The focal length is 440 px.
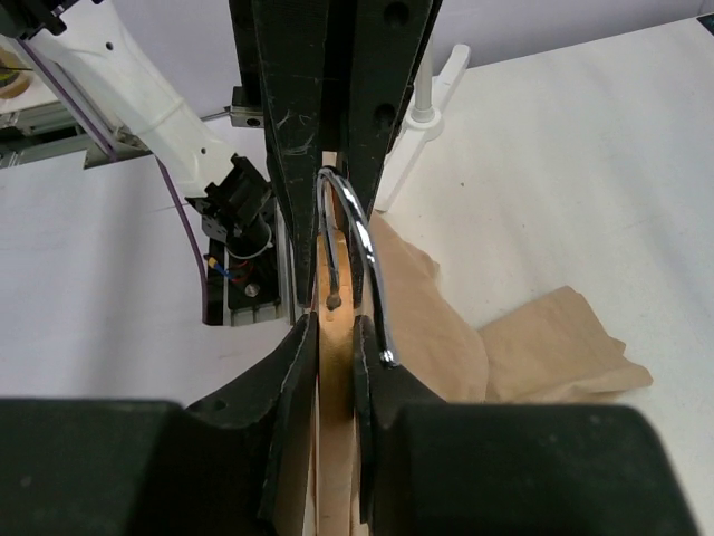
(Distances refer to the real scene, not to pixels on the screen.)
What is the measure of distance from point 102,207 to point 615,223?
0.770 metres

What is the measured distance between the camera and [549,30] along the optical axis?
736 mm

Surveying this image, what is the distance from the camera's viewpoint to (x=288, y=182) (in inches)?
6.42

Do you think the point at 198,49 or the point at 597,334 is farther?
the point at 198,49

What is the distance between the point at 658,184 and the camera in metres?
0.566

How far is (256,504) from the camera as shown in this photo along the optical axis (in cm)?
6.2

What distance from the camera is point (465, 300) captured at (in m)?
0.527

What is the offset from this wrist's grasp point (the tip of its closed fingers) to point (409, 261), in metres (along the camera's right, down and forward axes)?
(0.073, -0.033, 0.406)

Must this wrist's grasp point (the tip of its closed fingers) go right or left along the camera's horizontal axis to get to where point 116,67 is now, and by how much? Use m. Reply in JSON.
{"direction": "left", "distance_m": 0.209}

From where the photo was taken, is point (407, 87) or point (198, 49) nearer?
point (407, 87)

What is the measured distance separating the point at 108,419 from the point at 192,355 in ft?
1.828

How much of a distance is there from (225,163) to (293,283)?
178 millimetres

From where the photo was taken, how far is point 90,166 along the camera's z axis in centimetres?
77.8

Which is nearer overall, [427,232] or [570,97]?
[427,232]

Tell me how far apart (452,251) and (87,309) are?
515 mm

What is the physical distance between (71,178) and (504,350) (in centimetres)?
77.5

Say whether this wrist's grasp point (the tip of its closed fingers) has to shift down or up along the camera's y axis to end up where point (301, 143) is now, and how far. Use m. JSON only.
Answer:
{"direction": "up", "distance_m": 0.064}

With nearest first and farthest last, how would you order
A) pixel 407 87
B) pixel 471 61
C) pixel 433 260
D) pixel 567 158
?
pixel 407 87
pixel 433 260
pixel 567 158
pixel 471 61

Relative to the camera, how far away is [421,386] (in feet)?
0.275

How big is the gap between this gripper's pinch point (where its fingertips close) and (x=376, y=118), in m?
0.074

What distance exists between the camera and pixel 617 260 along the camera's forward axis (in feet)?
1.710

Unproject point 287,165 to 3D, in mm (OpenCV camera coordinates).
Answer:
(-26, -40, 160)

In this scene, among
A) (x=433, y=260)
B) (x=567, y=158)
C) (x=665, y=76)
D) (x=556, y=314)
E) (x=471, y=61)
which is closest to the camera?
(x=556, y=314)

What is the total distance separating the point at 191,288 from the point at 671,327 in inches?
23.18

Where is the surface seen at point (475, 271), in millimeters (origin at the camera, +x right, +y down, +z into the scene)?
(148, -3, 546)

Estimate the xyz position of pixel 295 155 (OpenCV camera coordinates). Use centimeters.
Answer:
(-2.3, -4.3, 15.9)

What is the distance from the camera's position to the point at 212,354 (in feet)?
1.789
